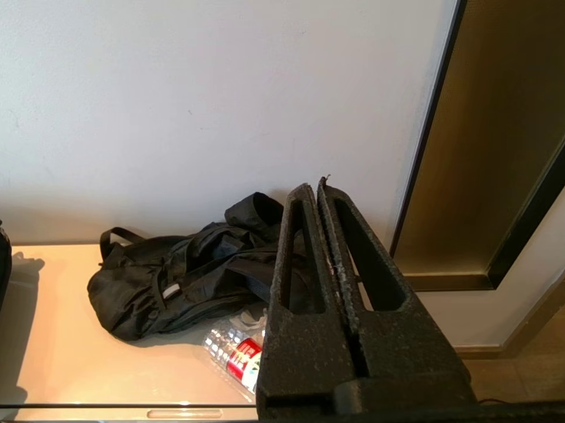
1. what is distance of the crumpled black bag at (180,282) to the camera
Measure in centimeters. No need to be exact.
64 cm.
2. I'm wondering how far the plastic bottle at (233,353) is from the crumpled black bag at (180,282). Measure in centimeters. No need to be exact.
15 cm.
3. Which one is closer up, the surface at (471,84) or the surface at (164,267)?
The surface at (471,84).
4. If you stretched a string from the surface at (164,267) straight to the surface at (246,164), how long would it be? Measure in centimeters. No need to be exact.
24 cm.
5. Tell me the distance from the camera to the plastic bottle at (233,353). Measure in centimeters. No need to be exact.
59 cm.
